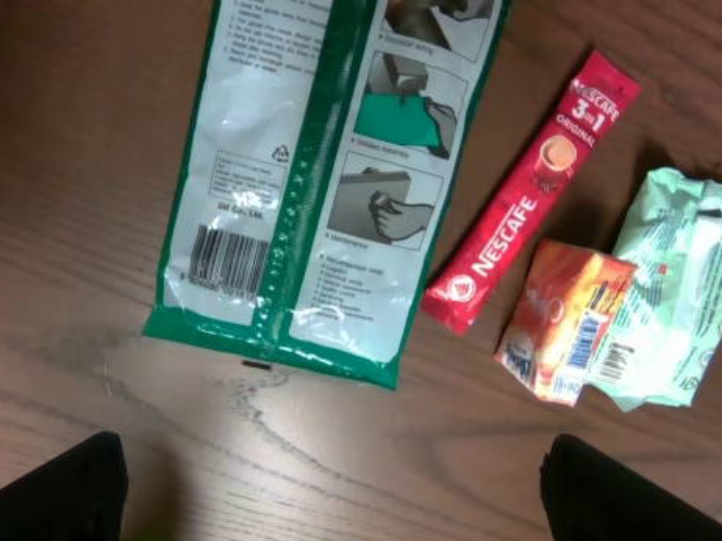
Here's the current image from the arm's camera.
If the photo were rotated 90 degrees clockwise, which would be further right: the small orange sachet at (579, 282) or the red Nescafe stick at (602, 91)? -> the red Nescafe stick
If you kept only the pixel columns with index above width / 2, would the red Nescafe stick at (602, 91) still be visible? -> yes
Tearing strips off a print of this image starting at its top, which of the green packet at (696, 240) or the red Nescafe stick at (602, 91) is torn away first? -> the red Nescafe stick
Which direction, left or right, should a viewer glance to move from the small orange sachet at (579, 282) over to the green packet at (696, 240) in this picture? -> right
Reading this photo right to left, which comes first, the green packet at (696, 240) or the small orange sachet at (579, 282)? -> the green packet
